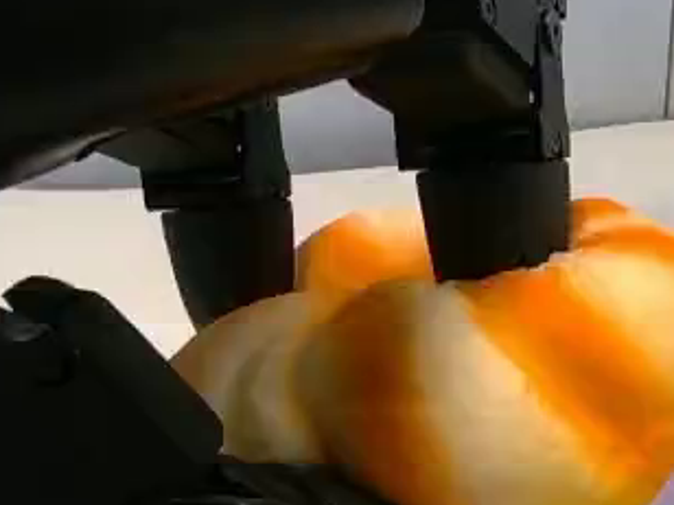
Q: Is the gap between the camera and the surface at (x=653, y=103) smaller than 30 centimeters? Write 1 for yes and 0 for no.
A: 0
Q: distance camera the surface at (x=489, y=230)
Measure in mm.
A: 134
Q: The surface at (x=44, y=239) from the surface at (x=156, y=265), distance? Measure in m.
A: 0.070
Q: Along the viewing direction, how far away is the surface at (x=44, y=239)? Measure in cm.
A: 43.3
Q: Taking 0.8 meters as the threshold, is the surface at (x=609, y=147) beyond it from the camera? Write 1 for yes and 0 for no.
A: 0
